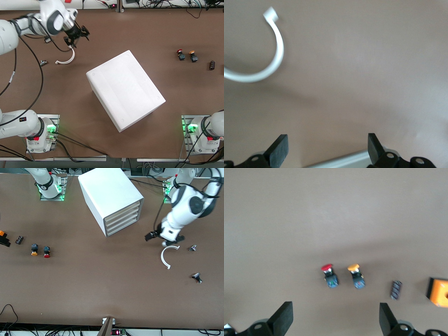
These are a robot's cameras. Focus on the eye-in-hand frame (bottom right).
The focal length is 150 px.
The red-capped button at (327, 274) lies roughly 34.6 centimeters from the fingertips.
